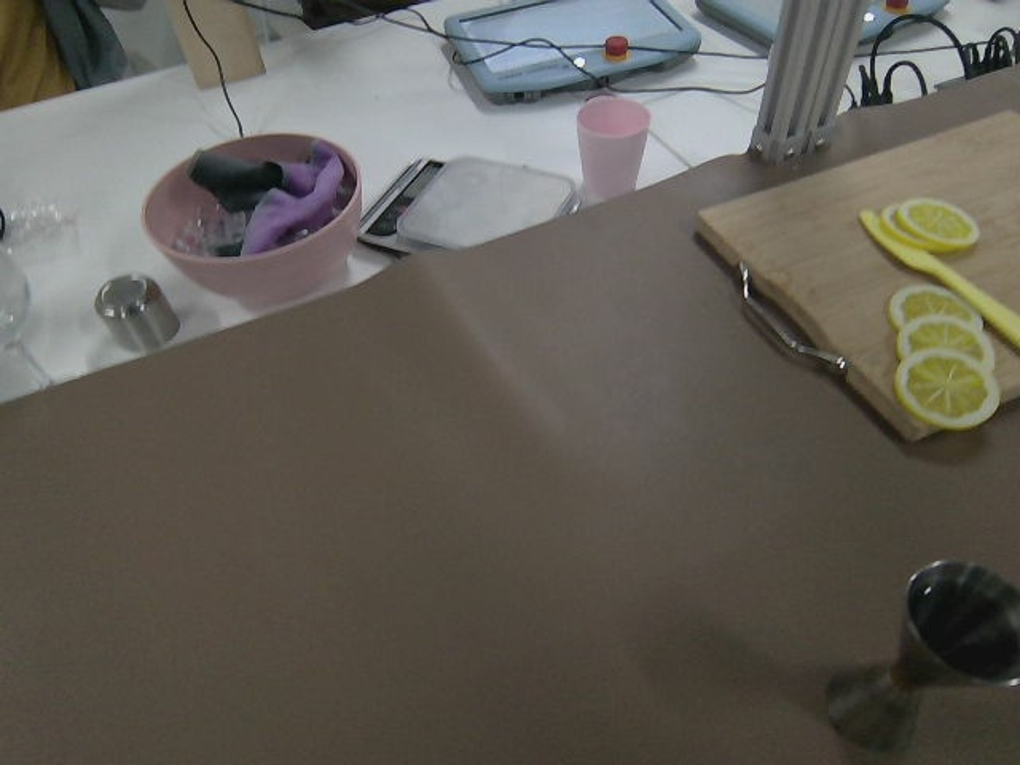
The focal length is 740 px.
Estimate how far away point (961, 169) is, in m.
0.594
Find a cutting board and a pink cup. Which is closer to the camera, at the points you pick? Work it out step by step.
Cutting board: at (802, 243), depth ≈ 54.6 cm
Pink cup: at (614, 123), depth ≈ 76.3 cm
Comparison: 54.6 < 76.3
Closer: cutting board
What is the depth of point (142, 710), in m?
0.375
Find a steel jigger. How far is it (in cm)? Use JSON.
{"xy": [961, 620], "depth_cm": 28.9}
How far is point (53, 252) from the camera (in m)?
0.769
